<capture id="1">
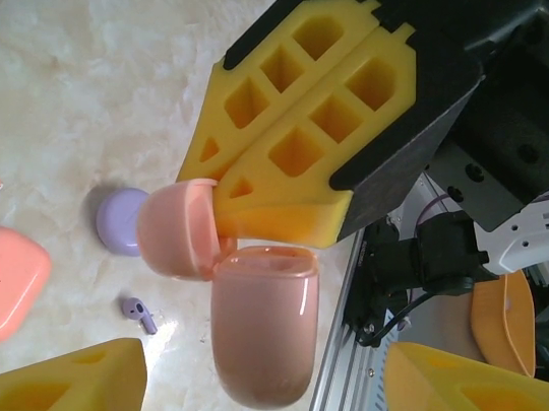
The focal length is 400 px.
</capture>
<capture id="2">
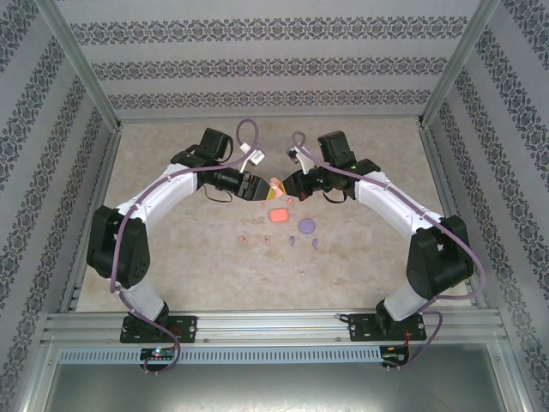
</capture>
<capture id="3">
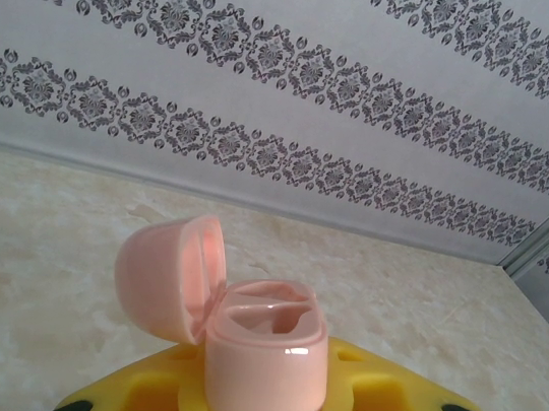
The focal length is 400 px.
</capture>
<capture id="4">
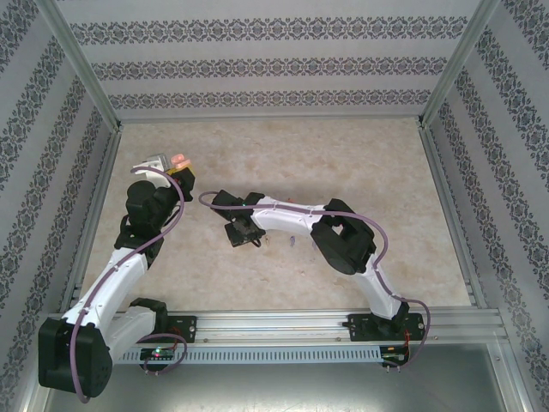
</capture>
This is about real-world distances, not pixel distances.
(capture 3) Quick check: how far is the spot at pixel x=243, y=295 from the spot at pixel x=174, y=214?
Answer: about 43.9 centimeters
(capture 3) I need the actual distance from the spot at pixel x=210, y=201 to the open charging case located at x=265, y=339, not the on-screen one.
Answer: about 50.4 centimeters
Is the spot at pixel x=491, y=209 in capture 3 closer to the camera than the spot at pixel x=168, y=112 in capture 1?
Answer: nope
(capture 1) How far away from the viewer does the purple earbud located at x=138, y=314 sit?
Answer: about 26.8 centimeters
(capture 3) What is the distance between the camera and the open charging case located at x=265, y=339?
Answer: about 5.9 centimeters
